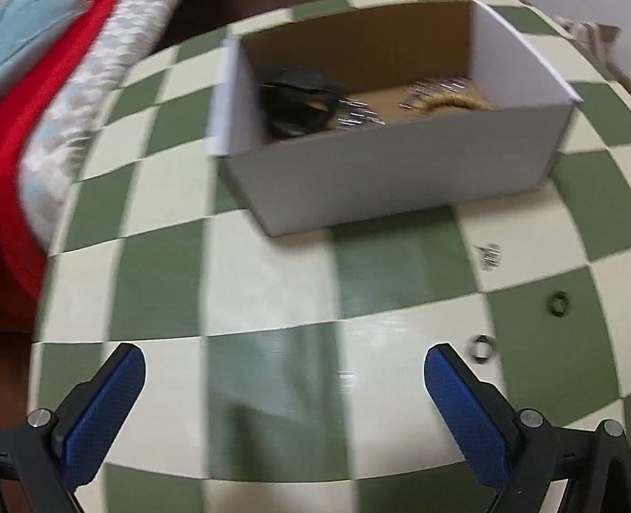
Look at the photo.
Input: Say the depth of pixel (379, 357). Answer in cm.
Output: 15.9
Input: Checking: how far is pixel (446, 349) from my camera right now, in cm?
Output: 10.5
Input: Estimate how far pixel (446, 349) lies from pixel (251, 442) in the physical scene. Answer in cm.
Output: 10.7
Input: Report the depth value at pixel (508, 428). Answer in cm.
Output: 6.6
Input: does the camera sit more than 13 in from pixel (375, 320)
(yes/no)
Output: no
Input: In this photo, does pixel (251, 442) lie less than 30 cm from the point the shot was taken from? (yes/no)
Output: yes
